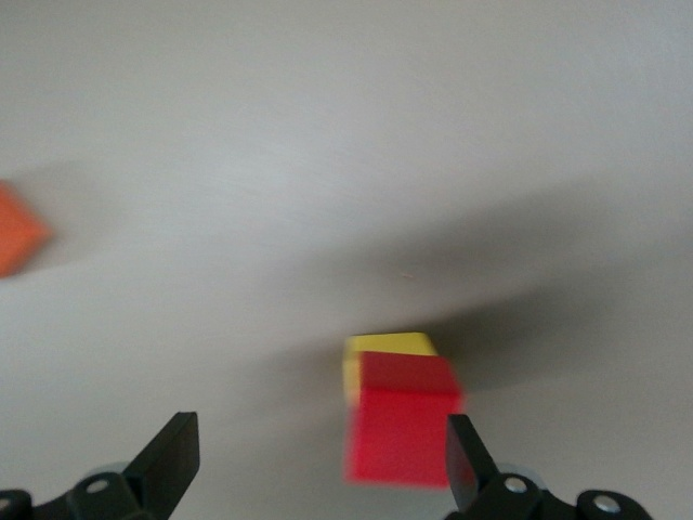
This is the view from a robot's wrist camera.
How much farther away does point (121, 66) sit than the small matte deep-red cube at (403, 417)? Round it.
0.07 m
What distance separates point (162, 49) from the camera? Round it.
0.26 m
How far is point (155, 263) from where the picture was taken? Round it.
0.28 m
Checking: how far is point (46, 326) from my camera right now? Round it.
0.29 m
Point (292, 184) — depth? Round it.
0.27 m
